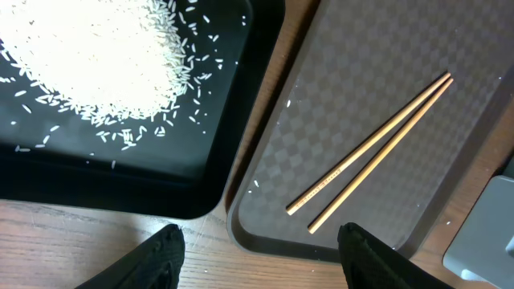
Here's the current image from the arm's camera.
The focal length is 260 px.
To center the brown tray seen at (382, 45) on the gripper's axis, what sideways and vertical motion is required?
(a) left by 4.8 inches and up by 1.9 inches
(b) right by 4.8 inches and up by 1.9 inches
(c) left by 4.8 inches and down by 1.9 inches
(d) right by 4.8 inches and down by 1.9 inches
(b) right by 4.8 inches and up by 1.9 inches
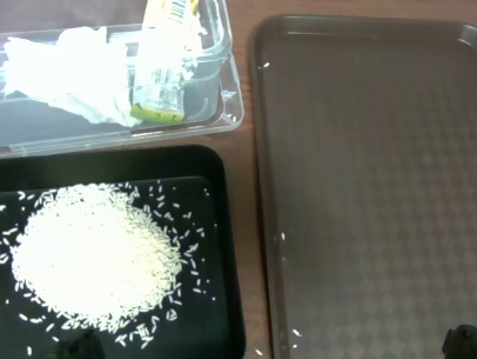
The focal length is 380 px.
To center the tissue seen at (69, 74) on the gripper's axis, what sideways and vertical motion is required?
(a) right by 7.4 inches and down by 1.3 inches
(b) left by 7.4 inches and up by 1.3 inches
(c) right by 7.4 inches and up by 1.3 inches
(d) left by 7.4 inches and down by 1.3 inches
(b) left by 7.4 inches and up by 1.3 inches
